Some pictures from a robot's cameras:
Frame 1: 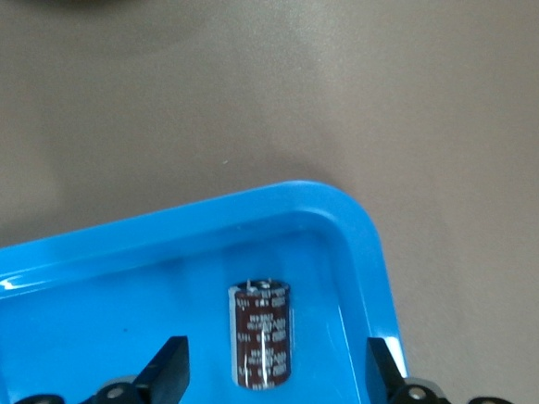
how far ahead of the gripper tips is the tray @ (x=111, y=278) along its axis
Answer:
Approx. 31 mm.
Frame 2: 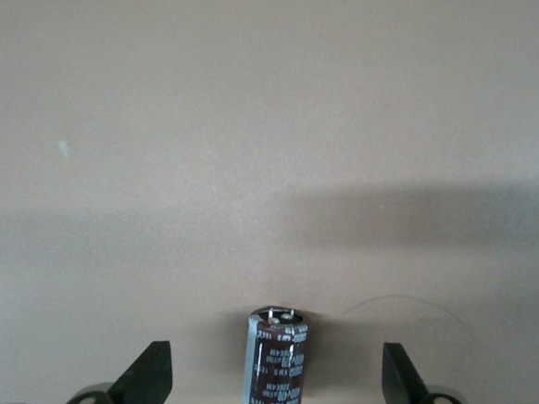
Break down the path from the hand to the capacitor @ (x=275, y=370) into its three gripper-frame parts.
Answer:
0 mm left, 3 mm down and 3 mm back, gripper frame.
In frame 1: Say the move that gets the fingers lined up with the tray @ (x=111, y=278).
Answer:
91 mm left and 32 mm up to line up with the tray @ (x=111, y=278).
